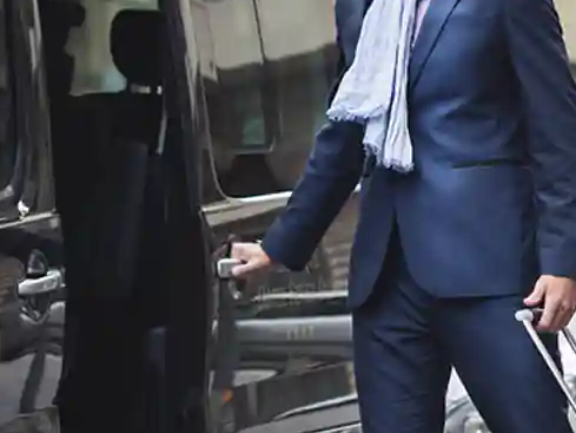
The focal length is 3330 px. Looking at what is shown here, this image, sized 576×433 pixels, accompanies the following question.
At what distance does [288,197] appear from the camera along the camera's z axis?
7721 millimetres

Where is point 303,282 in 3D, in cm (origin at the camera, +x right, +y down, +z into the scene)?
(4, 15, 775)

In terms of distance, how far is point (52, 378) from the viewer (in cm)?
644

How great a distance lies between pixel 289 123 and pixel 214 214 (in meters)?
0.73

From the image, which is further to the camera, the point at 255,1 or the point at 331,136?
the point at 255,1

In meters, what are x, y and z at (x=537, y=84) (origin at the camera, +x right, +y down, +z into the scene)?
(0.47, -0.25, 6.24)

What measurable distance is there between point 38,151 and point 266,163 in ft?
4.23

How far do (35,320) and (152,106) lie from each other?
3.76 ft

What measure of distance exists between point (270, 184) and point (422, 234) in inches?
55.4

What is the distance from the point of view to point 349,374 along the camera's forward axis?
794 centimetres

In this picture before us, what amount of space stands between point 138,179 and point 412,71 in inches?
42.7

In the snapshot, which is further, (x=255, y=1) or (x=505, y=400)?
(x=255, y=1)

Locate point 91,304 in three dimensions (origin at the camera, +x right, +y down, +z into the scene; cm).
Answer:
(-42, 19, 716)

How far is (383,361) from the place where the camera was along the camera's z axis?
6.45m

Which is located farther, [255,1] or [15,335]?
[255,1]

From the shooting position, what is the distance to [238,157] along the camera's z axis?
7544mm

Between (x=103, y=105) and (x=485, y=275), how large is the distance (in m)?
1.38

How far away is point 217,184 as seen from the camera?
7351mm

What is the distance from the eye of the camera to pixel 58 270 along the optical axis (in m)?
6.49

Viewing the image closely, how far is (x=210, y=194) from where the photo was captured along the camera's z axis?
287 inches

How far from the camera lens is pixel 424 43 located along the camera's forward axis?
6349 millimetres
